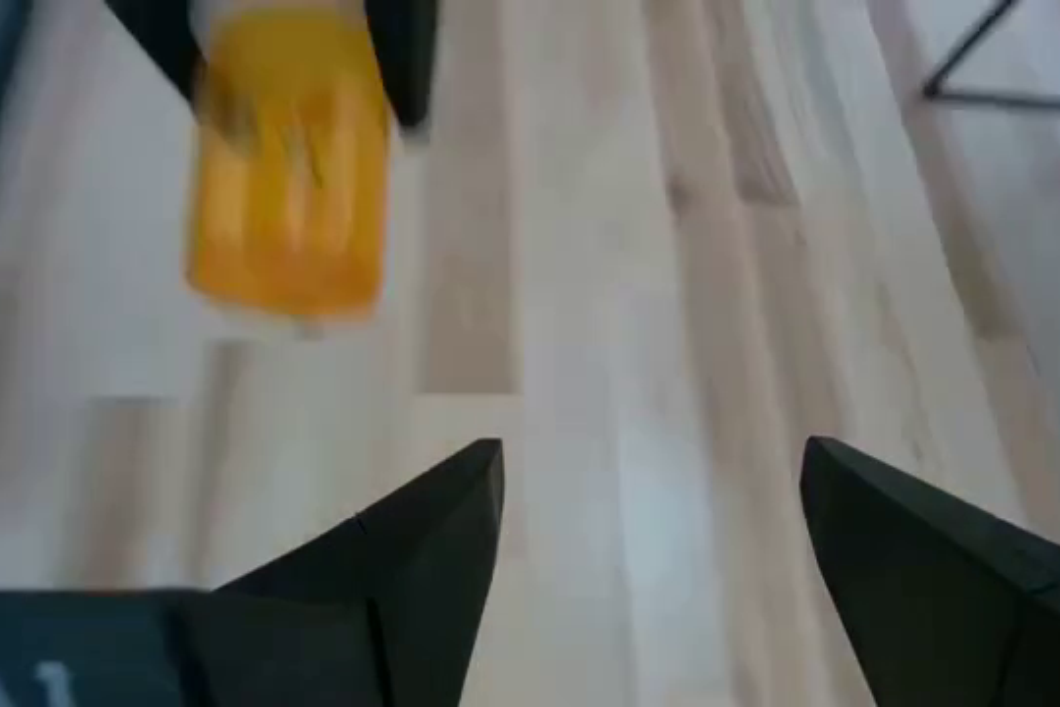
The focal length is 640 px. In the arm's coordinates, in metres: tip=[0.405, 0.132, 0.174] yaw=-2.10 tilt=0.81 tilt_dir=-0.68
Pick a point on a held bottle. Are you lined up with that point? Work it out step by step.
Held bottle: pixel (289, 187)
Going straight down, the gripper lands at: (552, 577)
Offset right in the picture ≈ -0.071 m
Offset up in the picture ≈ 0.051 m
Picture right, in the arm's axes = (cos(yaw), sin(yaw)) = (cos(-2.10), sin(-2.10)) = (-0.505, -0.863)
Picture up, in the arm's axes = (-sin(yaw), cos(yaw)) = (0.863, -0.505)
Move = offset right * picture right + offset up * picture up = -0.071 * (-0.505, -0.863) + 0.051 * (0.863, -0.505) = (0.080, 0.036) m
New position = tip + move = (0.405, 0.132) + (0.080, 0.036) = (0.485, 0.168) m
Distance to move = sqrt(0.080^2 + 0.036^2) = 0.088 m
Lined up (within 0.02 m)? 0.088 >= 0.02, so no
